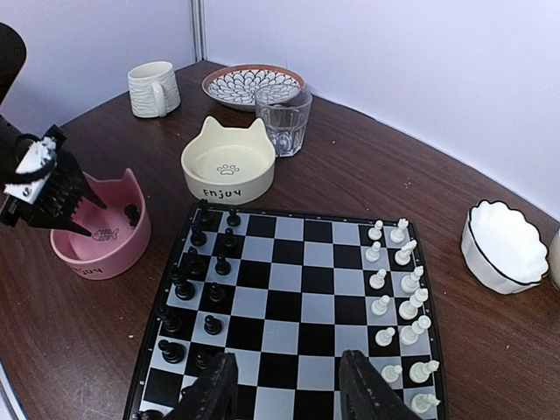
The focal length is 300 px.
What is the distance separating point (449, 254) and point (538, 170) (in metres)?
0.30

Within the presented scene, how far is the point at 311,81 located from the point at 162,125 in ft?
1.12

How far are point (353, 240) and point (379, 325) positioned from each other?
0.10m

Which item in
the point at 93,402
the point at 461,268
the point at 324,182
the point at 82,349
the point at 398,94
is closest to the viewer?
the point at 93,402

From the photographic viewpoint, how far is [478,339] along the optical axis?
0.850ft

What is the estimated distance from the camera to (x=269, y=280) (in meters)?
0.29

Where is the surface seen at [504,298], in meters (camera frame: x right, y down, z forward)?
(0.278, 0.115, 0.293)

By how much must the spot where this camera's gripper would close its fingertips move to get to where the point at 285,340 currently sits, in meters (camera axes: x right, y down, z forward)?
(-0.001, 0.063, 0.153)

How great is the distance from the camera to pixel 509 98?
0.39 meters

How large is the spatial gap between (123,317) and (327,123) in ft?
1.49

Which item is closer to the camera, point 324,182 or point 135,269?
point 135,269

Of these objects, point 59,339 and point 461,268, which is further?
point 461,268

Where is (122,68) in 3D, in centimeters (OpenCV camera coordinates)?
(-41.0, -35.1, 61.6)

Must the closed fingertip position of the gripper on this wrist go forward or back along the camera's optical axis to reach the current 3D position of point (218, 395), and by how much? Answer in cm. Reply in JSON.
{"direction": "back", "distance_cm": 2.1}

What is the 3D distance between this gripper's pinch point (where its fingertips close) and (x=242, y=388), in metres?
0.16

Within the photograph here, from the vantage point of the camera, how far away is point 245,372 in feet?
0.73

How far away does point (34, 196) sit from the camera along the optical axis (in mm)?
154

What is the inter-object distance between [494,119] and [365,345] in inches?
17.86

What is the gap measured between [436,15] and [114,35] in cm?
69.2

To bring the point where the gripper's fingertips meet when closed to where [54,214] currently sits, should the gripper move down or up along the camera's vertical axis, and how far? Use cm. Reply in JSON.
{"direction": "up", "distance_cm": 5.0}

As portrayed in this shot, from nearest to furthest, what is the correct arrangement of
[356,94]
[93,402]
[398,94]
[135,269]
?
[93,402] < [135,269] < [398,94] < [356,94]

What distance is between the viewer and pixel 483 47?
372mm

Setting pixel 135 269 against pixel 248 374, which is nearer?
pixel 248 374

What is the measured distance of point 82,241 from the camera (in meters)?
0.30

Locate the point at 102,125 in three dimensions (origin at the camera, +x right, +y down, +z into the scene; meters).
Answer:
(-0.363, -0.164, 0.503)

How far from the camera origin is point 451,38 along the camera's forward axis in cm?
39.9

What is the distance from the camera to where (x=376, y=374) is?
73 millimetres
